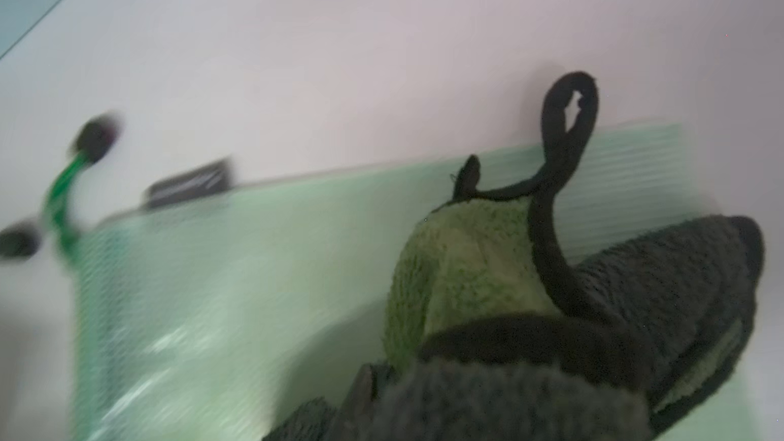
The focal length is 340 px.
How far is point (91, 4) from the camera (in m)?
0.16
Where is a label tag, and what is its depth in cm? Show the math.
Pixel: (208, 181)
Endpoints: (145, 202), (229, 173)
Apparent size = sqrt((229 - 145)^2 + (202 - 173)^2) = 89 px
True size ≈ 3.8 cm
Depth = focal length * true size / apparent size = 340 * 3.8 / 89 = 14.5 cm
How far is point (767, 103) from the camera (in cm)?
12.6
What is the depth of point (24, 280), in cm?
14.3
